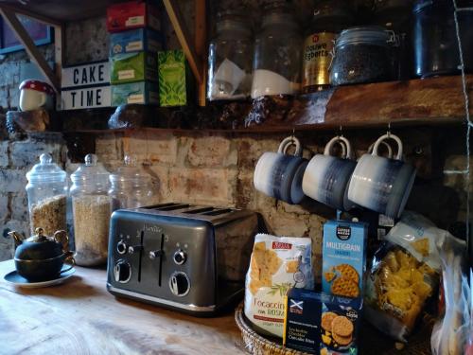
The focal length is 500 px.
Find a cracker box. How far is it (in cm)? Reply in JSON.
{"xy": [343, 257], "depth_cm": 95.9}
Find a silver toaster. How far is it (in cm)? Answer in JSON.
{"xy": [181, 255], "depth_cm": 104.3}
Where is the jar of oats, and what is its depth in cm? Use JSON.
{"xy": [91, 212], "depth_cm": 135.2}
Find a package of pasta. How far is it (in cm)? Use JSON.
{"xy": [403, 275], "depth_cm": 95.8}
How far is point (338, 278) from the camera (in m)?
0.961
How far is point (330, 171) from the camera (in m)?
1.031
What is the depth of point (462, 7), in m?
0.871
